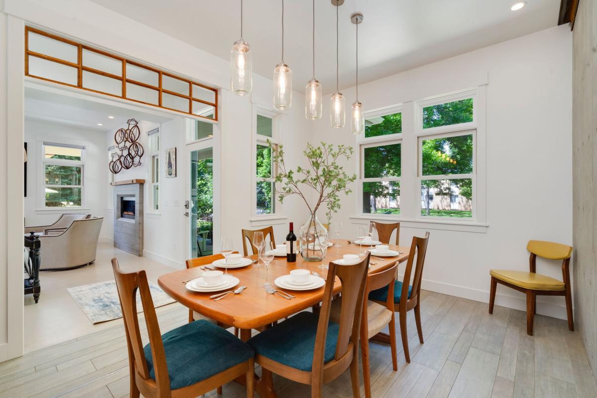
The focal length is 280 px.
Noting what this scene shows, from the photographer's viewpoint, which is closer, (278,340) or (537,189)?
(278,340)

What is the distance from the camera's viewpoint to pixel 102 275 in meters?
4.34

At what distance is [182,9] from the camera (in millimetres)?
2600

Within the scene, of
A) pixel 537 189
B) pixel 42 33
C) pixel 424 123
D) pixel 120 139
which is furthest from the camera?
pixel 120 139

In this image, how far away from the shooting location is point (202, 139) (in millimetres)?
4096

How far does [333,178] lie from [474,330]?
200cm

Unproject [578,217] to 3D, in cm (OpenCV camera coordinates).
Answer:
(250, 17, 247)

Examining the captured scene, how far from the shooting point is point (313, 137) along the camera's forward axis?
497cm

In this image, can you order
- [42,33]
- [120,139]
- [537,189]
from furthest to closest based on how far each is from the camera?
[120,139], [537,189], [42,33]

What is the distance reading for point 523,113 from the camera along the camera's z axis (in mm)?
2995

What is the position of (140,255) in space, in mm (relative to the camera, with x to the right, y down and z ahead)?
(-3203, 1142, 5587)

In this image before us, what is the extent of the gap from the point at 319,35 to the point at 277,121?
5.43ft

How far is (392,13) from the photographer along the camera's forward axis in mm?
2644

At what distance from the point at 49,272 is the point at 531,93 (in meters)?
7.18

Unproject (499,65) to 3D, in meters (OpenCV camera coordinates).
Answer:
(2.29, -1.53, 3.14)

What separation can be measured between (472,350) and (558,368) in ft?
1.74

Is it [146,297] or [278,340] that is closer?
[146,297]

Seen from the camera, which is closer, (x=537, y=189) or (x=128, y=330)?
(x=128, y=330)

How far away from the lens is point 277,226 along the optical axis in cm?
440

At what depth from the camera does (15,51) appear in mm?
2109

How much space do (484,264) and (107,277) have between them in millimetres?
5254

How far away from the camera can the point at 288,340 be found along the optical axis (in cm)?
145

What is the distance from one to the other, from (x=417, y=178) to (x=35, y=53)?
166 inches
